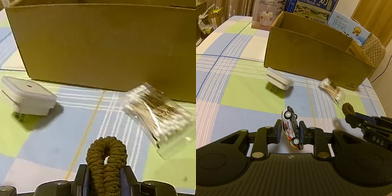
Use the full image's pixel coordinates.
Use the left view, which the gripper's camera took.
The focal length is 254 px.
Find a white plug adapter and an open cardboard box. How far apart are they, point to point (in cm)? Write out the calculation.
White plug adapter: pixel (28, 95), depth: about 28.8 cm
Open cardboard box: pixel (138, 46), depth: about 28.0 cm
Offset in the image plane: about 13.9 cm
Depth offset = 28.8 - 28.0 = 0.8 cm
Total distance = sqrt(offset in the image plane^2 + depth offset^2) = sqrt(13.9^2 + 0.8^2) = 13.9 cm
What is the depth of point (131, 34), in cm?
27.2
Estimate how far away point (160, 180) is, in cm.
23.9
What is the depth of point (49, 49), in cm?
33.4
